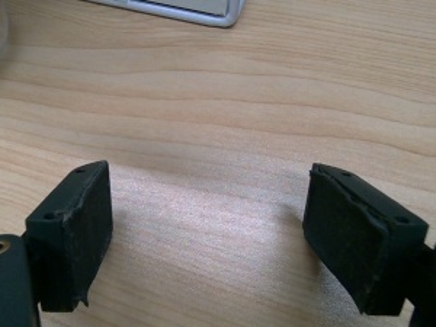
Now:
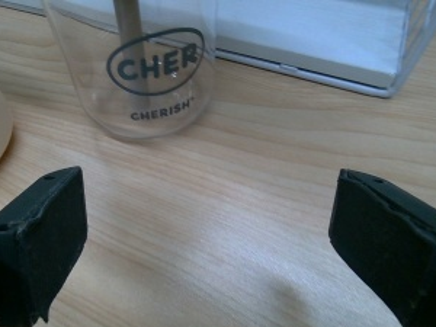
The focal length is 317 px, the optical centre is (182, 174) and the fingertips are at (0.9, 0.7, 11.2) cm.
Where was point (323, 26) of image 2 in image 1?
out of view
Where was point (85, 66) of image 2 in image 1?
out of view
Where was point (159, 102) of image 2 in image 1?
out of view
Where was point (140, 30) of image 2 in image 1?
out of view
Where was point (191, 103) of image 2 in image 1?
out of view
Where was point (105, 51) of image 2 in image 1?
out of view
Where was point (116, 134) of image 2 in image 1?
out of view
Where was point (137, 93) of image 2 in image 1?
out of view
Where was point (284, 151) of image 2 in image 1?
[96, 102]
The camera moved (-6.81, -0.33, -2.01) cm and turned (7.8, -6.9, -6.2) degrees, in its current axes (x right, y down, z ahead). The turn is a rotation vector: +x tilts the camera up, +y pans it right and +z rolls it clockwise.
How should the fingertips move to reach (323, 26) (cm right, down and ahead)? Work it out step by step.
In image 1: out of view, so can't triangulate
Depth ≈ 19.5 cm
Right of the camera = (x - centre x) × depth / focal length = (323 - 182) × 19.5 / 317 = 8.7 cm
Down from the camera = (y - centre y) × depth / focal length = (26 - 174) × 19.5 / 317 = -9.1 cm
Offset = (right, down, depth) - fingertips = (8.7, -9.1, 19.5) - (0.9, 0.7, 11.2) = (7.8, -9.8, 8.3) cm
If I closed now, would that point be between the fingertips? no
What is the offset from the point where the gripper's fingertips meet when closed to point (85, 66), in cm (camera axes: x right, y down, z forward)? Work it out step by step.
In image 1: out of view, so can't triangulate
Depth ≈ 13.3 cm
Right of the camera = (x - centre x) × depth / focal length = (85 - 182) × 13.3 / 317 = -4.1 cm
Down from the camera = (y - centre y) × depth / focal length = (66 - 174) × 13.3 / 317 = -4.5 cm
Offset = (right, down, depth) - fingertips = (-4.1, -4.5, 13.3) - (0.9, 0.7, 11.2) = (-5.0, -5.2, 2.1) cm
If I closed now, would that point be between the fingertips? no
